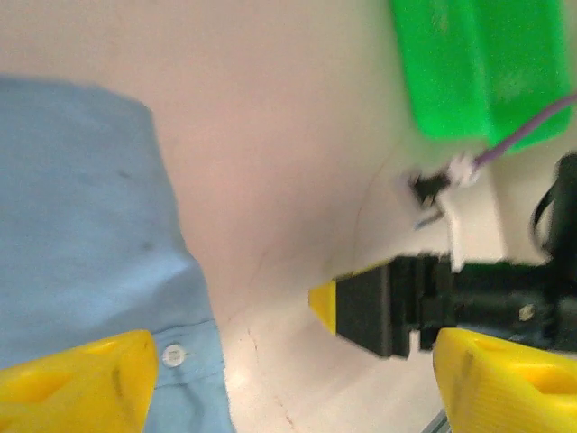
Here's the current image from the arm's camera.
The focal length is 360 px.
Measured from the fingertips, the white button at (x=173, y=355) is 12.1 centimeters away.
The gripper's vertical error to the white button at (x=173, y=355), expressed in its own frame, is 7.7 centimeters down.
